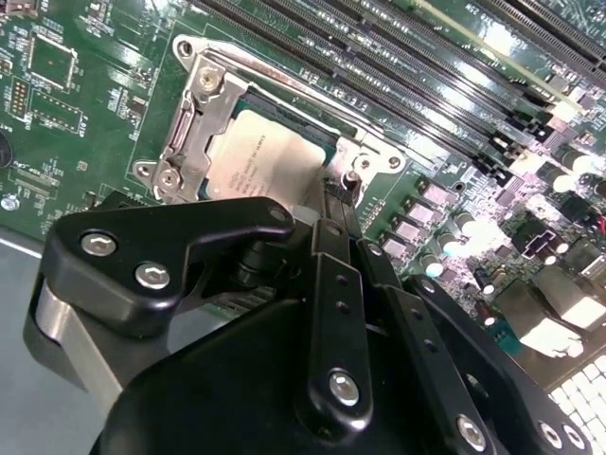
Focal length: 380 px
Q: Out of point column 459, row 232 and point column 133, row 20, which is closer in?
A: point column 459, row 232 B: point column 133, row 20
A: B
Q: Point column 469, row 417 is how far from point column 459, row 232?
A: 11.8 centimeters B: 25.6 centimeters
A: A
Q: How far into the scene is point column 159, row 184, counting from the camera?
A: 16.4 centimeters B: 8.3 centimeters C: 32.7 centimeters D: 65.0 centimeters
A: A
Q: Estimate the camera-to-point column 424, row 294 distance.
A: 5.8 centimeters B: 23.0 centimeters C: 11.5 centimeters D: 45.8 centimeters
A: C
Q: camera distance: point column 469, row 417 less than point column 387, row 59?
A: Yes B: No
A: A
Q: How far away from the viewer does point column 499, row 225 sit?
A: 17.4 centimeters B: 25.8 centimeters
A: A
